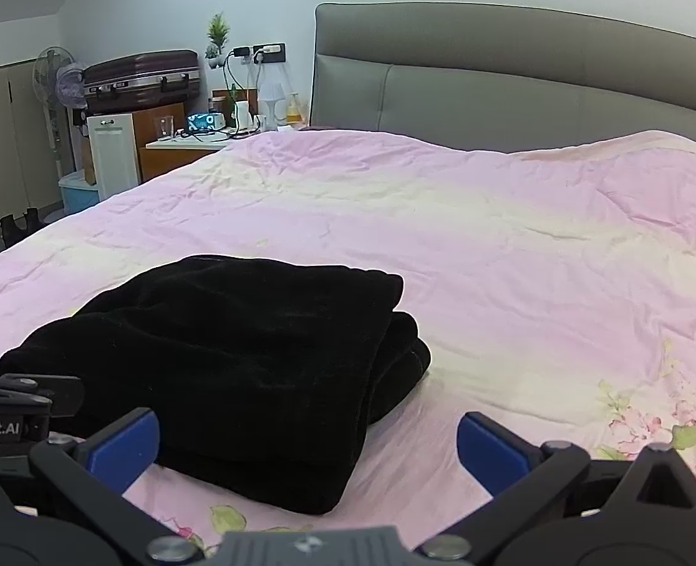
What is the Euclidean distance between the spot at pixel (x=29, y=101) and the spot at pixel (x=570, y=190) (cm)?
317.9 cm
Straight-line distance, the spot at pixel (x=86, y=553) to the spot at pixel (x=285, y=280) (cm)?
39.1 cm
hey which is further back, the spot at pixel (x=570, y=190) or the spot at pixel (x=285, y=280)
the spot at pixel (x=570, y=190)
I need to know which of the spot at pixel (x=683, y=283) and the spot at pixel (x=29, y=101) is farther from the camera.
the spot at pixel (x=29, y=101)
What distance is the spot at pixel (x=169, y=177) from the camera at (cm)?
97.6 cm
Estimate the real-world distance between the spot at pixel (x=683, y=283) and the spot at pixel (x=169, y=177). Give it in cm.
102.9 cm
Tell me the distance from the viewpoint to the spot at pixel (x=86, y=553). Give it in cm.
4.8 cm
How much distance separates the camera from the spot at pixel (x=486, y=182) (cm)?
95.3 cm
